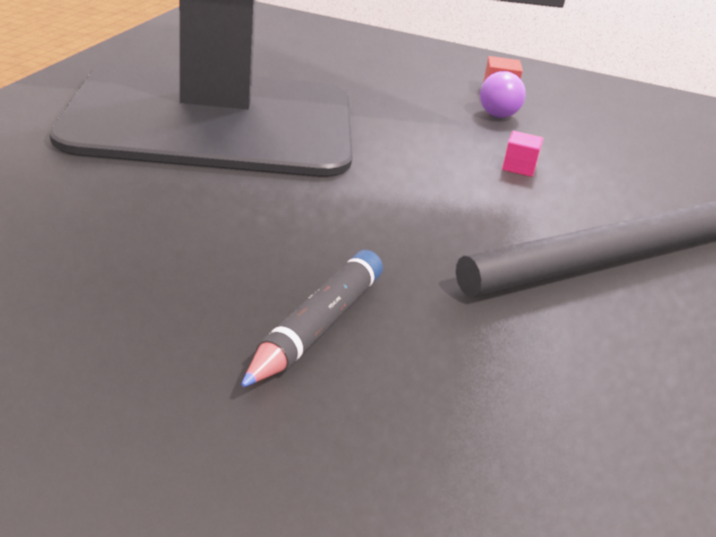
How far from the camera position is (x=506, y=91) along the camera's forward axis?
2.304 feet

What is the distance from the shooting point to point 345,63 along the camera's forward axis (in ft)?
2.644

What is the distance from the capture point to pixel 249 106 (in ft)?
2.155

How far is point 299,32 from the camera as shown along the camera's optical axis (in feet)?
2.859

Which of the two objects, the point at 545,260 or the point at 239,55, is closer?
the point at 545,260

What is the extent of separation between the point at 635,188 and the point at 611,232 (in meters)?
0.138

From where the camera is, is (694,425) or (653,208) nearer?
(694,425)

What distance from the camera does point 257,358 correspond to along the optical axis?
390 millimetres

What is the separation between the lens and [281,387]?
1.298 ft

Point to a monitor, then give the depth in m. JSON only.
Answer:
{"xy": [213, 105], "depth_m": 0.651}

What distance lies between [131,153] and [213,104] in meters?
0.102

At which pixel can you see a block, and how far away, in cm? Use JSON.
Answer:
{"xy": [522, 153], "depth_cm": 62.4}

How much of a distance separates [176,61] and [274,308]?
39.4cm

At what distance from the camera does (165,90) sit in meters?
0.667

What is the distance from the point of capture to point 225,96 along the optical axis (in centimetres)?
64.7

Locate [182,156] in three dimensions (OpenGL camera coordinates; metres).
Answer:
(-0.125, 0.080, -0.576)

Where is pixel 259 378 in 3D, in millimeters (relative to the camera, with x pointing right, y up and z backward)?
(-47, -52, -385)

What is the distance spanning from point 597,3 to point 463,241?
557mm

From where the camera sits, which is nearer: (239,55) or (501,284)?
(501,284)
